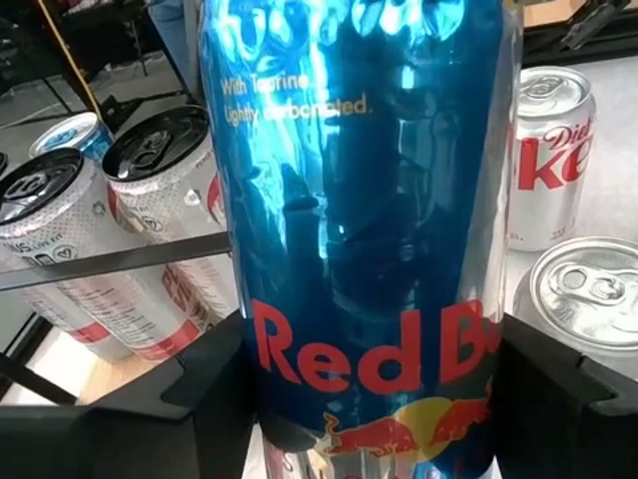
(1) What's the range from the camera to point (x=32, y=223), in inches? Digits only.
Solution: 7.3
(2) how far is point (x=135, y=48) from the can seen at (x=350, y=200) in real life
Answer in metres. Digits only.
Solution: 4.188
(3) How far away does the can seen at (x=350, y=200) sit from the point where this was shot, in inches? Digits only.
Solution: 2.4
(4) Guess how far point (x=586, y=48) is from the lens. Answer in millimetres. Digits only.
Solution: 470
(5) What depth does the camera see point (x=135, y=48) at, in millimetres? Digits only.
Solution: 3608
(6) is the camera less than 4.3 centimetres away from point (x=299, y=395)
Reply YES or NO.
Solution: NO
